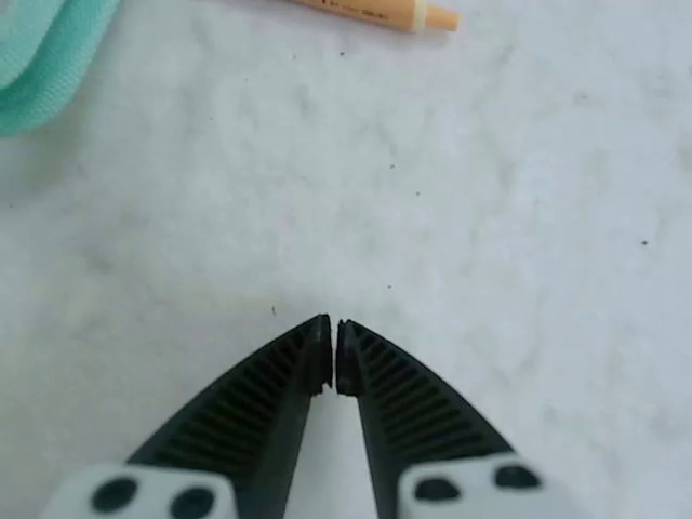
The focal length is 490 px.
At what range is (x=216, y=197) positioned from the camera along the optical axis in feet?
0.555

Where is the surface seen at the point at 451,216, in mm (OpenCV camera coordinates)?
(34, -16, 176)

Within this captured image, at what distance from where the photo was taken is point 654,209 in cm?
18.2

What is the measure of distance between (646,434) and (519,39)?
0.151 meters

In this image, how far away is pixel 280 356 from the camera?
0.120 metres

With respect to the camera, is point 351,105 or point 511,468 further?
point 351,105

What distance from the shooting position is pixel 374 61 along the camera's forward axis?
180 millimetres

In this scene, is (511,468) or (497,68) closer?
(511,468)

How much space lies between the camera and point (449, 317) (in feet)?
0.561

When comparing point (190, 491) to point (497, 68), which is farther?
point (497, 68)

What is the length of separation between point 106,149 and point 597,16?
0.190m

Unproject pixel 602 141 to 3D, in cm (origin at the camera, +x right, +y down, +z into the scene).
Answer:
(9.2, -4.5, 18.4)

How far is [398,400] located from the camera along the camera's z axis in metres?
0.102

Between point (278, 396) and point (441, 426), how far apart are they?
35 mm

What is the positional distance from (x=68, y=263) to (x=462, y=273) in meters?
0.134

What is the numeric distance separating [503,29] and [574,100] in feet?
0.125

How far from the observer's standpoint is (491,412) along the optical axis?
16.9 cm

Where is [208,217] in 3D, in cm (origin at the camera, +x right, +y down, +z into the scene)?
(-5.1, -1.4, 16.8)

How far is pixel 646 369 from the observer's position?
0.175m

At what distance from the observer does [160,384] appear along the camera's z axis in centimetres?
16.0

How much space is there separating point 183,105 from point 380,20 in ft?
0.253
